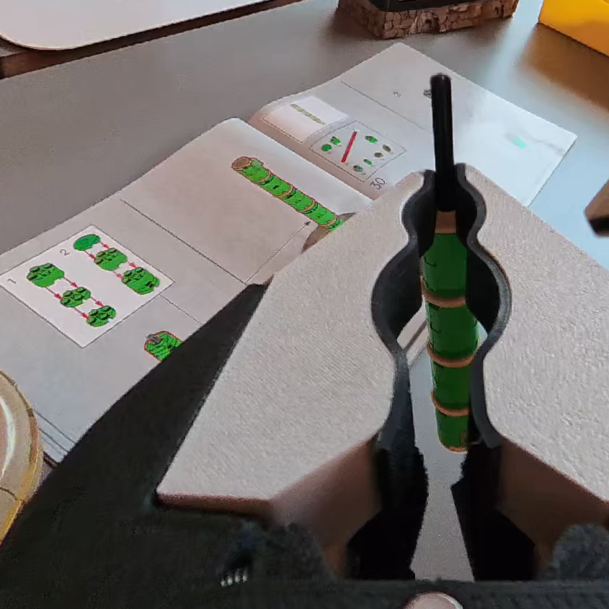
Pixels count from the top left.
What's nearer the camera in this picture, the spot at (125, 132) or the spot at (606, 317)?
Answer:
The spot at (606, 317)
Depth reading at the spot at (545, 137) in cm?
Answer:
Approx. 41.4 centimetres
What distance is the spot at (523, 361) from the camera at in cm?
Answer:
Approx. 7.8 centimetres
what depth is the spot at (332, 11) at
Report lengths in cm.
Answer:
Approx. 48.9 centimetres
